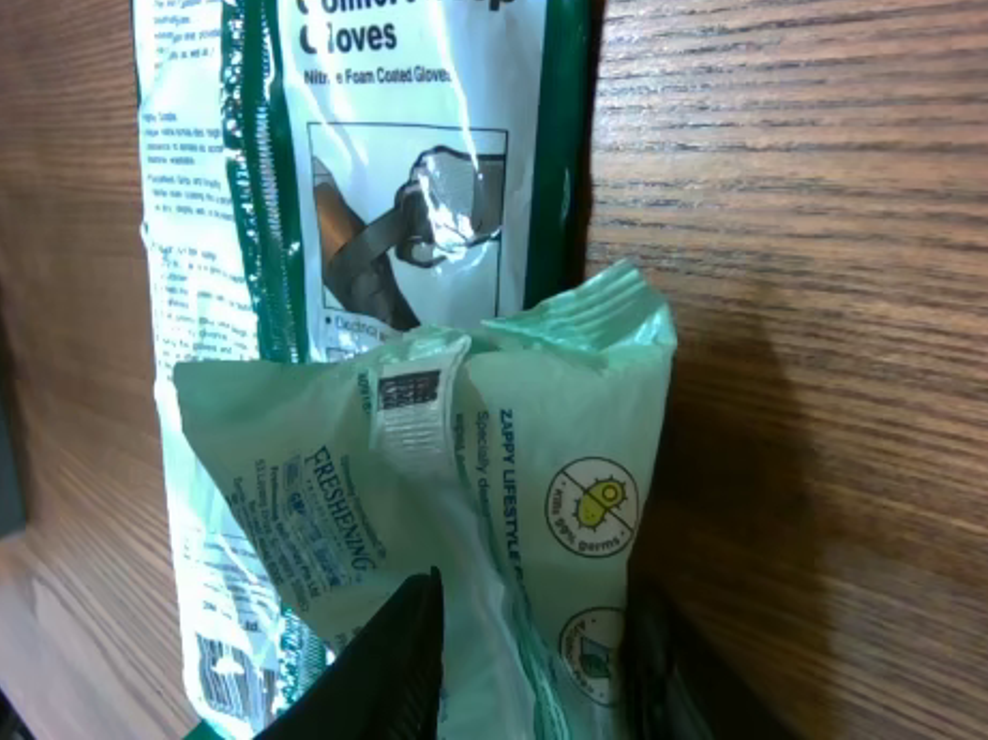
(1) What's the lateral misalignment of the green package located at (x=451, y=451) relative to the jaws (m)? Digits only. Use signs: + is left.
Solution: +0.010
(2) To point directly at the green package located at (x=451, y=451), which way does the arm need to shift in the wrist camera view, upward or downward?
Solution: up
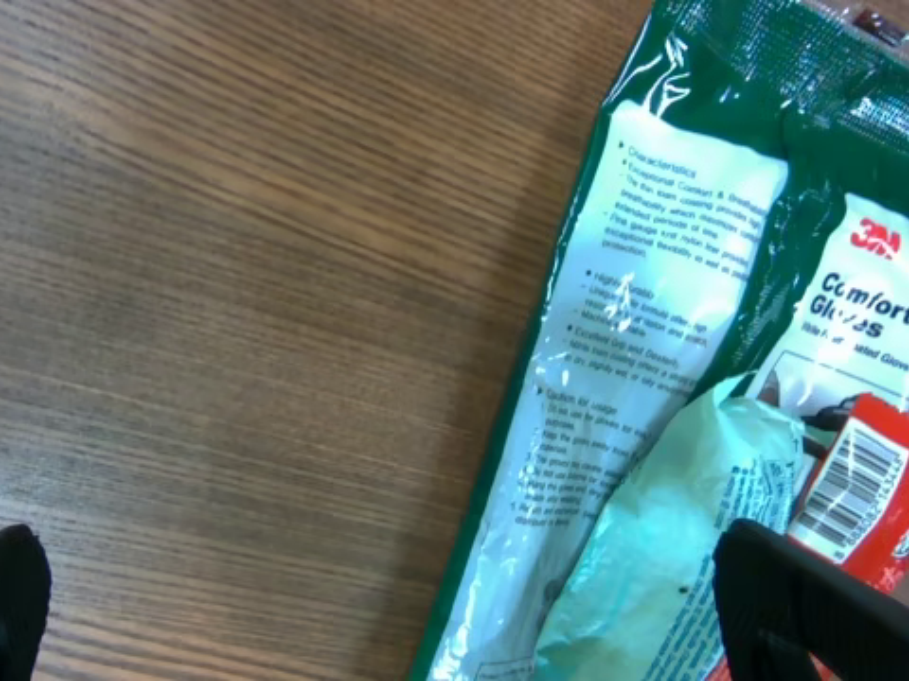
(3) What's the lateral misalignment of the green packet located at (x=775, y=252) relative to the jaws (m)? Digits only. Positive means left.
Solution: -0.105
(4) To point directly at the green packet located at (x=775, y=252), which way does the arm need to shift in the wrist camera view, upward or downward?
Solution: up
